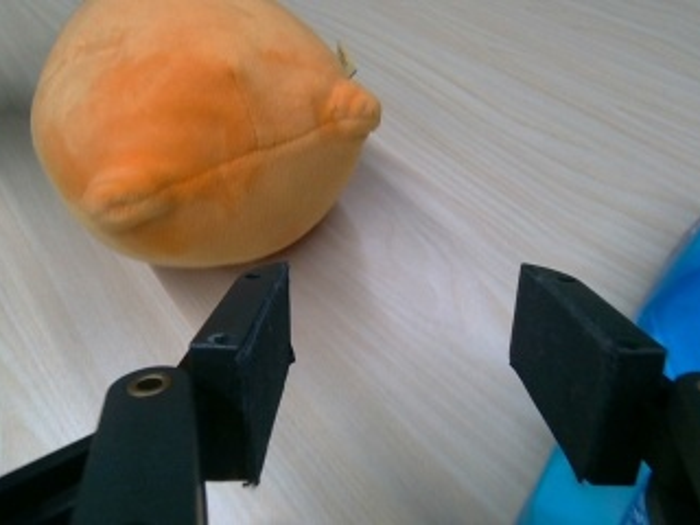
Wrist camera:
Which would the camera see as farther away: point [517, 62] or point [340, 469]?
point [517, 62]

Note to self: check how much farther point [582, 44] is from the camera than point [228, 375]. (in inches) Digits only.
10.4

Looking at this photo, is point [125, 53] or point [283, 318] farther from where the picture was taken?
point [125, 53]

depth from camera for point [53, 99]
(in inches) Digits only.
6.6

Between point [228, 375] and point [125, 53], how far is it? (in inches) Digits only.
5.6

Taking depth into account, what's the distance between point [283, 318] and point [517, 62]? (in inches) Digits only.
11.8

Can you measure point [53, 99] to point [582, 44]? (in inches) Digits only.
13.1

